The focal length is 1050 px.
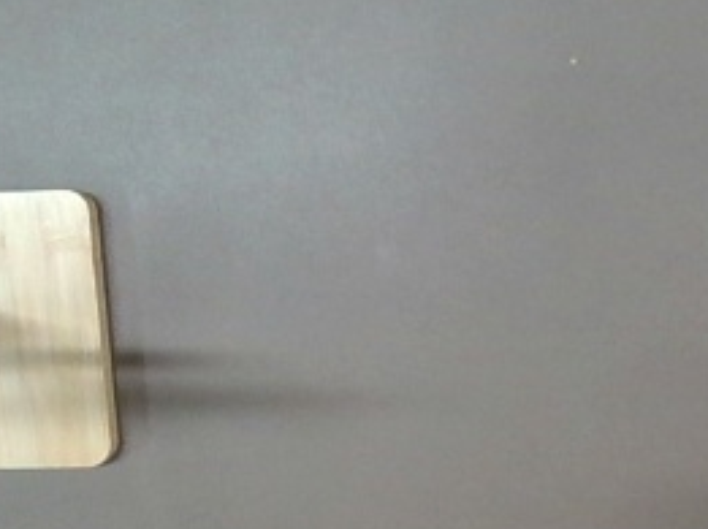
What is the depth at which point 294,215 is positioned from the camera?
2.039 ft

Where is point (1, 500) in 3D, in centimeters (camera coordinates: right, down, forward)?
(-21.0, 14.4, 66.3)

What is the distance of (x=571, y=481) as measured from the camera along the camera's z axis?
597 mm

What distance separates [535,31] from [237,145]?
0.588 feet

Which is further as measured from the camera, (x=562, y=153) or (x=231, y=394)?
(x=231, y=394)

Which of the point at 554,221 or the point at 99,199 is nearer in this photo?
the point at 554,221

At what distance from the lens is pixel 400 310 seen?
61.2cm

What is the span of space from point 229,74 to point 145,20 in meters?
0.055

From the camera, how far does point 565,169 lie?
59.1cm

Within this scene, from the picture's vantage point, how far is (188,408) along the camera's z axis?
0.639m

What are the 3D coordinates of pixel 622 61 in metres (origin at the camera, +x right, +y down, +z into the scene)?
(0.149, -0.113, 0.583)

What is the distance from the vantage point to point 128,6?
0.634 meters

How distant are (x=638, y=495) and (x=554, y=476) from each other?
51 mm

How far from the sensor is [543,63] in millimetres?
591

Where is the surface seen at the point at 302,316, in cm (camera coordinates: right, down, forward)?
(-2.8, 3.1, 62.3)

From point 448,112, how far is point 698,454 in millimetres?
242

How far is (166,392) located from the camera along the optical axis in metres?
0.641

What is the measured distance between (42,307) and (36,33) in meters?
0.153

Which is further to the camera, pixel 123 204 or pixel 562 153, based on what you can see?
pixel 123 204

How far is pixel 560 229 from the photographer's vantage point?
0.593 m

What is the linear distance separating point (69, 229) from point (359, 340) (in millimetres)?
175
